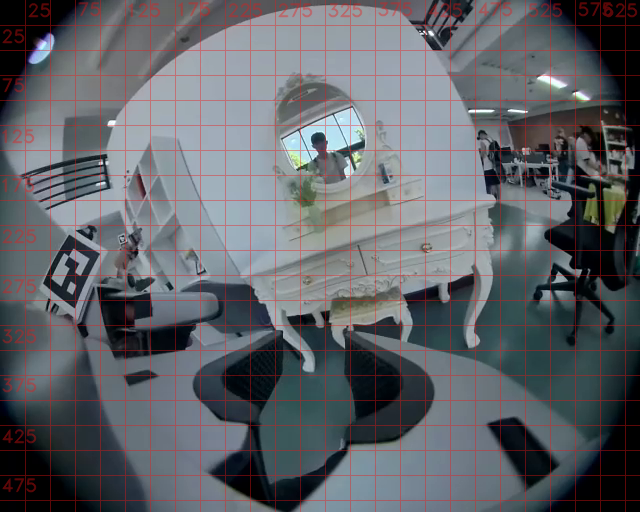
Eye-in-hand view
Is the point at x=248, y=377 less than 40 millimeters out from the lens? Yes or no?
no
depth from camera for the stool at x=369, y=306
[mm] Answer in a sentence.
The image puts the stool at x=369, y=306 at a depth of 636 millimeters.
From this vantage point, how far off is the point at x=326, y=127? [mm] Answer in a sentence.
The image puts the point at x=326, y=127 at a depth of 645 millimeters.
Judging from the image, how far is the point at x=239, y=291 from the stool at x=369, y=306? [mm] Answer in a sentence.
A straight line from the point at x=239, y=291 to the stool at x=369, y=306 would be 594 millimeters long.
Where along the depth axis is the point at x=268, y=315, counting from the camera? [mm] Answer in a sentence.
Looking through the camera, the point at x=268, y=315 is about 748 millimeters away.
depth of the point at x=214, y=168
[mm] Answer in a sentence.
The point at x=214, y=168 lies at roughly 822 millimeters from the camera.
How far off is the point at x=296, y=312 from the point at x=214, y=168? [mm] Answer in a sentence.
The 3D distance between the point at x=214, y=168 and the point at x=296, y=312 comes to 1060 millimeters.
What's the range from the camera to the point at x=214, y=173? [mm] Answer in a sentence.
By my estimate, the point at x=214, y=173 is 837 millimeters from the camera.
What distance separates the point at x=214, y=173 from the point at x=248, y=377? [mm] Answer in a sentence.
The point at x=248, y=377 lies at a distance from the point at x=214, y=173 of about 1209 millimeters.
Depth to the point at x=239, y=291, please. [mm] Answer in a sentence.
Looking through the camera, the point at x=239, y=291 is about 649 millimeters away.
